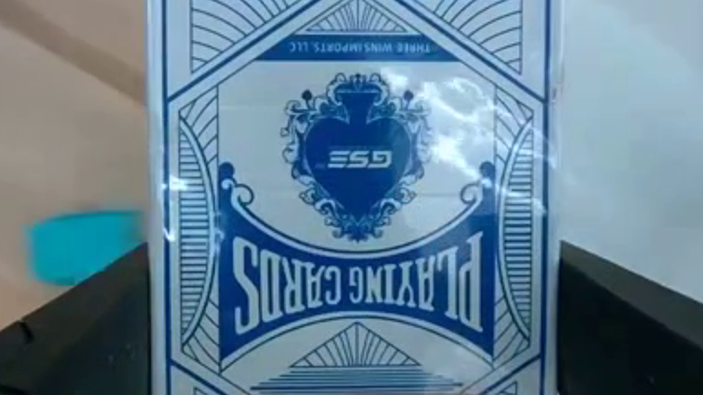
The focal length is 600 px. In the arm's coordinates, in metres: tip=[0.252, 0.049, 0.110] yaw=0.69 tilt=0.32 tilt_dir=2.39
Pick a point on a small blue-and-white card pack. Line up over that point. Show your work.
Small blue-and-white card pack: at (352, 195)
Going straight down, the gripper lands at: (362, 275)
Gap right in the image ≈ -0.002 m
Gap up in the image ≈ 0.016 m
Image right, in the arm's axes = (cos(yaw), sin(yaw)) = (cos(0.69), sin(0.69)) = (0.771, 0.637)
Image up, in the arm's axes = (-sin(yaw), cos(yaw)) = (-0.637, 0.771)
Move = gap right × image right + gap up × image up = -0.002 × (0.771, 0.637) + 0.016 × (-0.637, 0.771) = (-0.012, 0.011) m
Target = tip + move = (0.252, 0.049) + (-0.012, 0.011) = (0.240, 0.060) m
Distance to move = √((-0.012)² + 0.011²) = 0.016 m
Lined up before moving (within 0.02 m)? 0.016 < 0.02, so yes
